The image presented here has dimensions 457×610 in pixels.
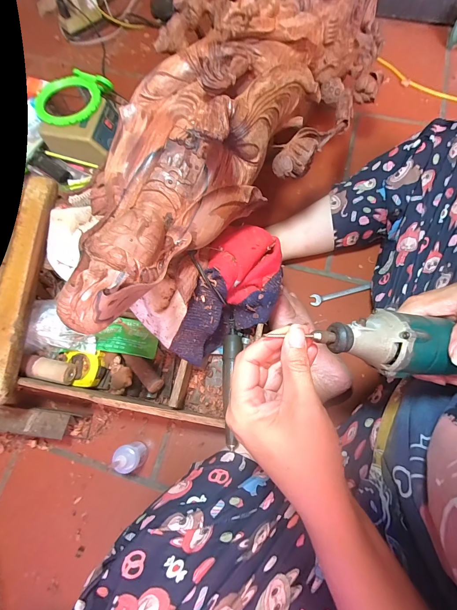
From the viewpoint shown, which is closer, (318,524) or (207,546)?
(318,524)

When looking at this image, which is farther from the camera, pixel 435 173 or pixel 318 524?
pixel 435 173

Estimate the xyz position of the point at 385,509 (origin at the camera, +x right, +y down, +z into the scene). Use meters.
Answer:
(0.151, 0.196, 0.285)

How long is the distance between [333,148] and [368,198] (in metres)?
0.199

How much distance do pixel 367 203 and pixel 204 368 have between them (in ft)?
1.209

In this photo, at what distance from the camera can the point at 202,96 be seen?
300 millimetres

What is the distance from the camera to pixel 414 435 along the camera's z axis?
0.306 metres

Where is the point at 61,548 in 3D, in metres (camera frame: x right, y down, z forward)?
(-0.235, 0.343, 0.417)

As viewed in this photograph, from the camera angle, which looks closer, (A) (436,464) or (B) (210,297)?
(A) (436,464)

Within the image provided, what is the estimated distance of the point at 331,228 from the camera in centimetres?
49.7

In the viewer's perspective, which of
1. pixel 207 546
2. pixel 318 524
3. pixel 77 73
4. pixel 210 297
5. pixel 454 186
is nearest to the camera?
pixel 318 524

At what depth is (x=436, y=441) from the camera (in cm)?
26.2

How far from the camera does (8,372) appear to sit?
364 mm

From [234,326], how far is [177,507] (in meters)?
0.228

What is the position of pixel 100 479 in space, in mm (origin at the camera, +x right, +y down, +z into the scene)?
(-193, 263, 446)

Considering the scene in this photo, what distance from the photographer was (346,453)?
33.0 cm

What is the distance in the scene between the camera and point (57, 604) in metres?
0.394

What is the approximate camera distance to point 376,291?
0.476 meters

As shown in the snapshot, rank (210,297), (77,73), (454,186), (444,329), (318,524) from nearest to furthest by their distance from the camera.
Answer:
1. (318,524)
2. (444,329)
3. (210,297)
4. (454,186)
5. (77,73)

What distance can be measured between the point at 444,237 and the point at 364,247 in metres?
0.140

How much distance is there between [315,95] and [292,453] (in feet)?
1.586

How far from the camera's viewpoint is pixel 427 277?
0.399 m

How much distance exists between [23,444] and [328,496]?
1.576ft
